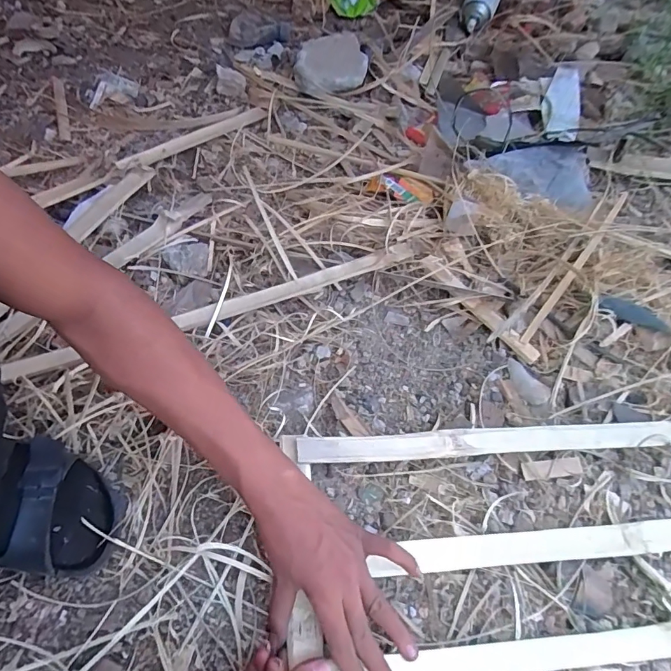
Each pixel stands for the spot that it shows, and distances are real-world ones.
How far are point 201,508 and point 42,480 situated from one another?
0.478ft

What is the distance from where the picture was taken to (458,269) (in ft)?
1.881

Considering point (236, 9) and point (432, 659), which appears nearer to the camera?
point (432, 659)

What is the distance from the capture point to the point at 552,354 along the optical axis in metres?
0.542

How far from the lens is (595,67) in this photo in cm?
89.3

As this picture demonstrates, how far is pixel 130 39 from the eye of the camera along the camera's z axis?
31.05 inches

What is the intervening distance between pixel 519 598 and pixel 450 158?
54.0 centimetres

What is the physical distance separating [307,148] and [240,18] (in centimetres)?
38.1

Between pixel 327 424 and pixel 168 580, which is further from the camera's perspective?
pixel 327 424

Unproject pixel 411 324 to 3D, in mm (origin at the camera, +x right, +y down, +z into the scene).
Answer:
(96, -13, 568)

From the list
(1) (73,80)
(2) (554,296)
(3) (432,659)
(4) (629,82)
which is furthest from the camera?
(4) (629,82)

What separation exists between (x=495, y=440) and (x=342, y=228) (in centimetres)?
31.1

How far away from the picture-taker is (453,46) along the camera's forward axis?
86.3 centimetres

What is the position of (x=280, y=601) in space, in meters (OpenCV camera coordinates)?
(-0.047, 0.222, 0.360)

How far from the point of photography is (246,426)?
36.1 centimetres

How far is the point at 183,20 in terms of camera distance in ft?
2.792

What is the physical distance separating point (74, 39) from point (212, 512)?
0.856 meters

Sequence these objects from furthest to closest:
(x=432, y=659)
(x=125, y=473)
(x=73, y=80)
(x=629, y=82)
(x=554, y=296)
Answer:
(x=629, y=82)
(x=73, y=80)
(x=554, y=296)
(x=125, y=473)
(x=432, y=659)

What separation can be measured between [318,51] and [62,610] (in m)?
0.829

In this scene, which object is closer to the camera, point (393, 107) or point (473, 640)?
point (473, 640)

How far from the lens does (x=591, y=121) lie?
789 millimetres

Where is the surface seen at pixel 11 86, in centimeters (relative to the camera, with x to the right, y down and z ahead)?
(-53.7, -41.2, 71.3)

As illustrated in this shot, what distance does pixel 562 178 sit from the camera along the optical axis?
687mm
